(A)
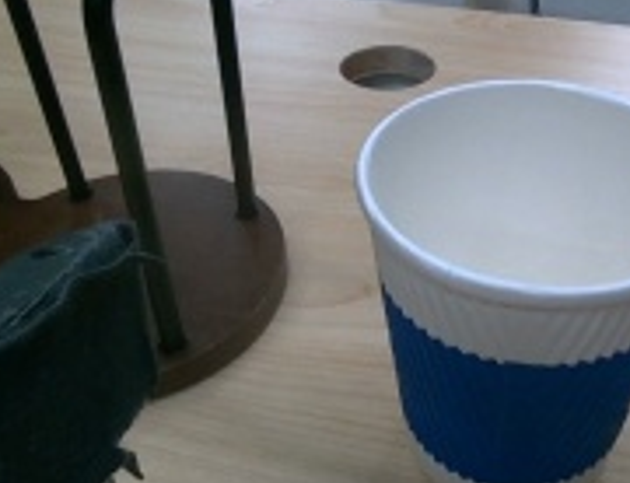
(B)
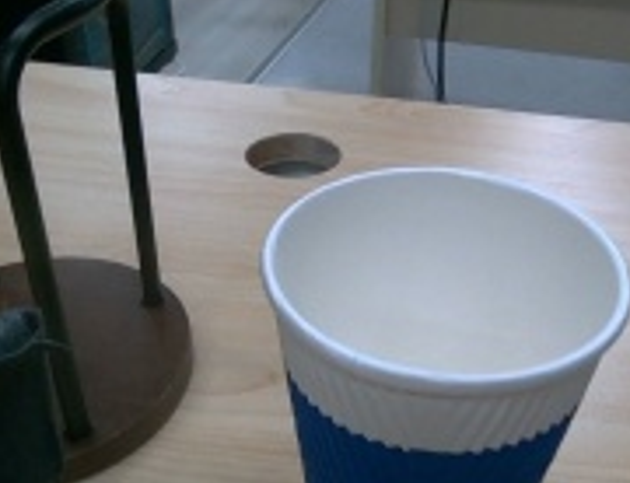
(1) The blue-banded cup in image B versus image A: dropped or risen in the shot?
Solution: Dropped
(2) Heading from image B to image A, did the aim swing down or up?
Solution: Down
